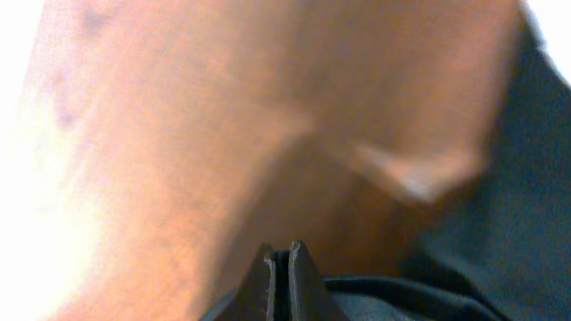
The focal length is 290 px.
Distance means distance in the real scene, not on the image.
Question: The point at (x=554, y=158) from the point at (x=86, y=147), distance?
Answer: 316 millimetres

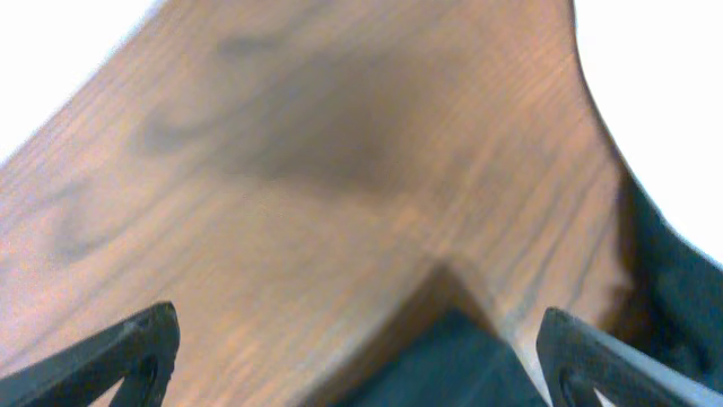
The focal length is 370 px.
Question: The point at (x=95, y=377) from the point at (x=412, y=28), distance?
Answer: 222 millimetres

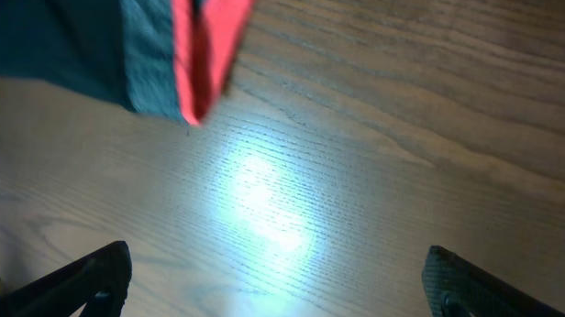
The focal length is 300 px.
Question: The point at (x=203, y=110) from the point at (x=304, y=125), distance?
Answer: 85 millimetres

